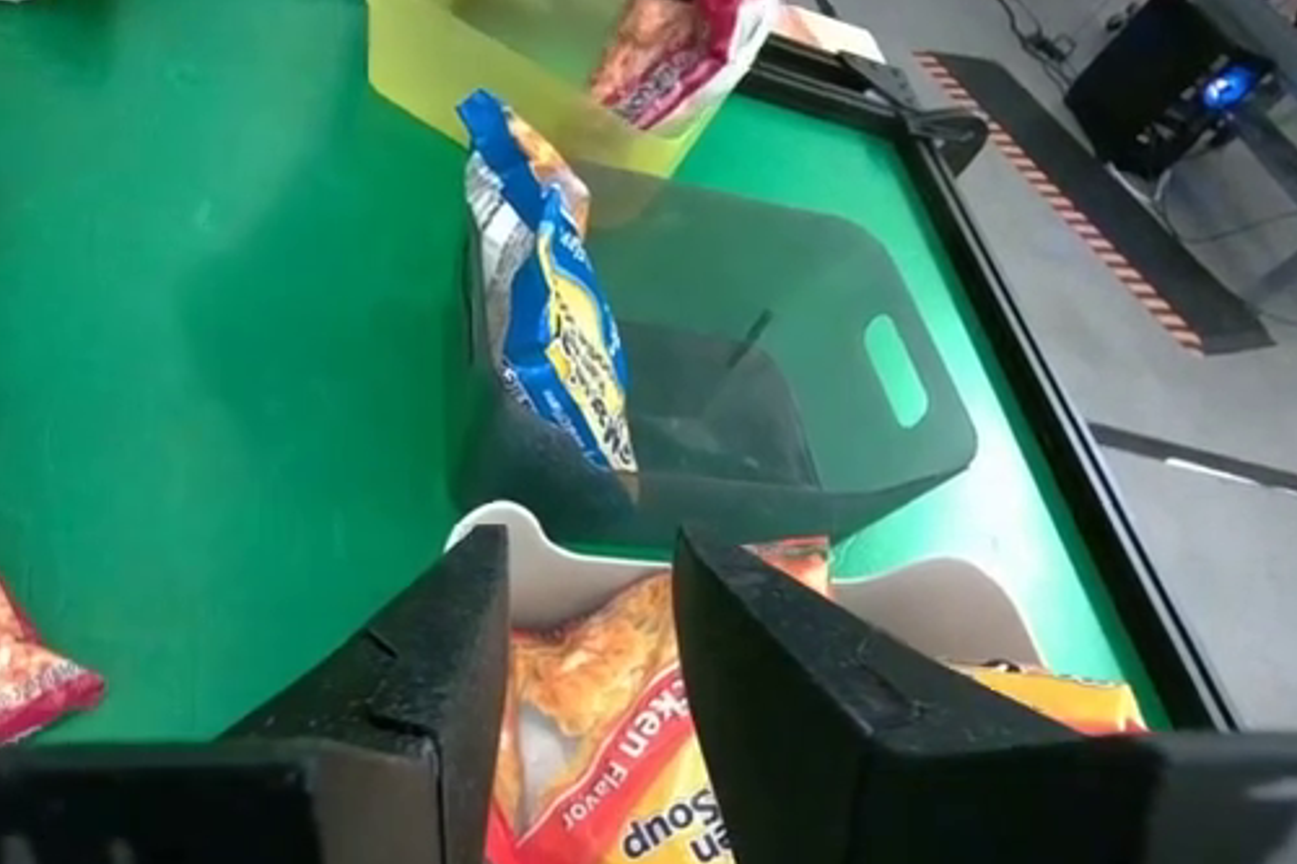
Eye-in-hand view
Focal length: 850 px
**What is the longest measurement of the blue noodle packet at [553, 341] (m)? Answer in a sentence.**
That's around 0.115m.

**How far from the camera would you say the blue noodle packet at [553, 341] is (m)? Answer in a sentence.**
It's 0.259m away.

